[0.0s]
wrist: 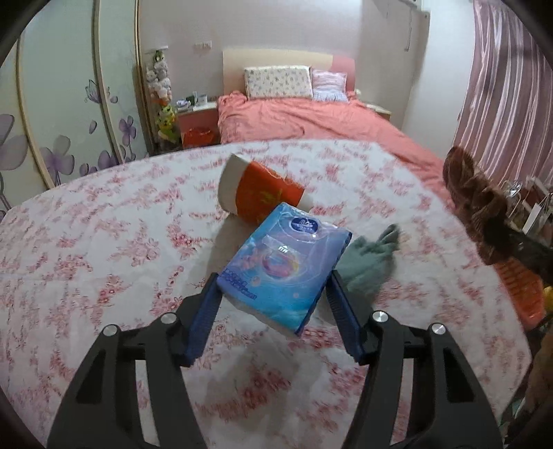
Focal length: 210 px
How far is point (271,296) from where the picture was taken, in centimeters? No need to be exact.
I'd say 10 centimeters.
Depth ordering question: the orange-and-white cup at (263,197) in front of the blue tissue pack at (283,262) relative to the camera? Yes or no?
no
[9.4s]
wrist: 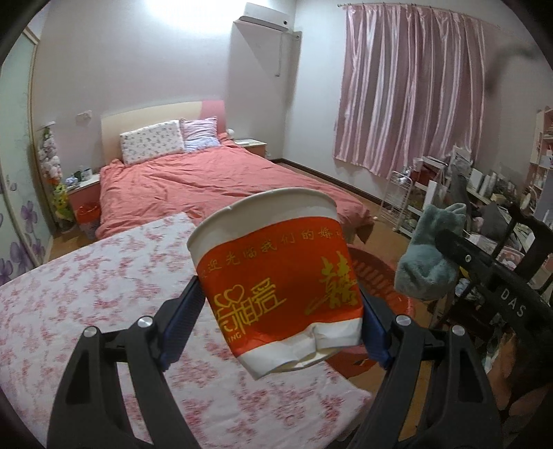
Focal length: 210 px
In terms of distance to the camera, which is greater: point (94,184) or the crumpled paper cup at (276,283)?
It would be point (94,184).
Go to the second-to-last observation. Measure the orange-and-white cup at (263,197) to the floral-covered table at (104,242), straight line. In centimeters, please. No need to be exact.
Best guess: 21 centimeters.
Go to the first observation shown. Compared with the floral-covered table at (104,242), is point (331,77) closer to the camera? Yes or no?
no
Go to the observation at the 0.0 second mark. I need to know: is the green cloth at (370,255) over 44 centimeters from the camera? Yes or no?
no
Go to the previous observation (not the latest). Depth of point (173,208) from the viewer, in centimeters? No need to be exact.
It's about 25 centimeters away.
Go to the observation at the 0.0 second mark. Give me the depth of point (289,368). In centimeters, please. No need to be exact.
Depth: 13 centimeters.
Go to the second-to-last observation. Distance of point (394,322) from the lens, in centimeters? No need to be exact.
Depth: 7 centimeters.
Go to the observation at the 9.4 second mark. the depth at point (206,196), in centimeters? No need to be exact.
Roughly 116 centimeters.
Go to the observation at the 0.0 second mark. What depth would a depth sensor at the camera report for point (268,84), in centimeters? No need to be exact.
Maybe 166 centimeters.
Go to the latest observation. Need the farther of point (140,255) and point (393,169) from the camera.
I think point (393,169).
